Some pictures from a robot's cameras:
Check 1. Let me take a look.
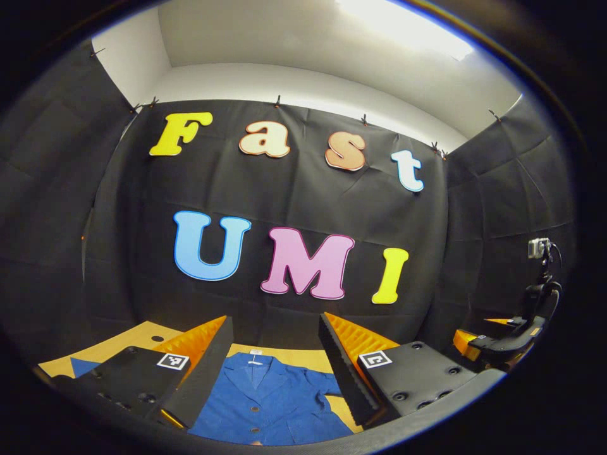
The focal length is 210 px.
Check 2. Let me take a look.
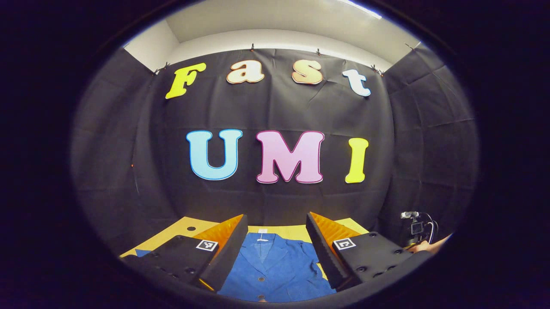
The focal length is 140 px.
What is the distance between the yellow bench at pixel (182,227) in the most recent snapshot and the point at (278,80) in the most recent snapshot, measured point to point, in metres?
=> 1.141 m
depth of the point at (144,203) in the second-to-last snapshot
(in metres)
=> 0.707 m
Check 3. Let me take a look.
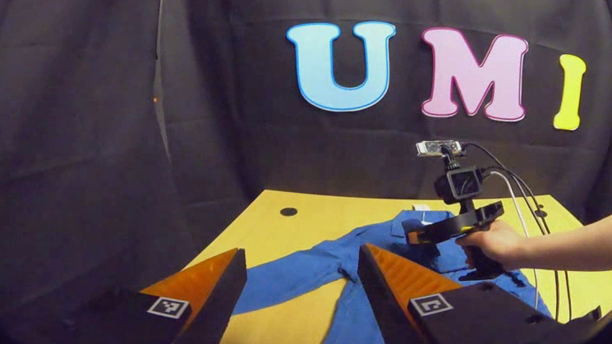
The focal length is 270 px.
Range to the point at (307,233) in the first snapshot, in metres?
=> 0.843 m
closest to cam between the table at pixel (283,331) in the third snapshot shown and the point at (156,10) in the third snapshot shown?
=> the table at pixel (283,331) in the third snapshot shown
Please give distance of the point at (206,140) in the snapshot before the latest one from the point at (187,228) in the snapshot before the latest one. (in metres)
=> 0.615 m
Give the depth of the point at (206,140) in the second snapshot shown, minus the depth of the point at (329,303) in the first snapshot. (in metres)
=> -0.155 m
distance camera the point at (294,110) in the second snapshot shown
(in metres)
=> 0.700 m
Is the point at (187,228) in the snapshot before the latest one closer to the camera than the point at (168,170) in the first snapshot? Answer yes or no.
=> yes
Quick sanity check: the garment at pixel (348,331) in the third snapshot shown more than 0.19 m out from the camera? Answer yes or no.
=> yes
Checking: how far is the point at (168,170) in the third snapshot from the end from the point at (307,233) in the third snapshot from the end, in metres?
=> 0.712 m
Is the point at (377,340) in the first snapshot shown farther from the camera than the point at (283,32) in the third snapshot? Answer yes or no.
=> no
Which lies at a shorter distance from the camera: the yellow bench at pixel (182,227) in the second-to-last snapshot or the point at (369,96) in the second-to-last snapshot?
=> the yellow bench at pixel (182,227) in the second-to-last snapshot
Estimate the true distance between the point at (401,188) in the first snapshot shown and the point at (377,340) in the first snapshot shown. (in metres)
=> 1.016 m
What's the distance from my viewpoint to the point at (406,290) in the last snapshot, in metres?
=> 0.096 m
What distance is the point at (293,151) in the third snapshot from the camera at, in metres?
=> 0.899 m
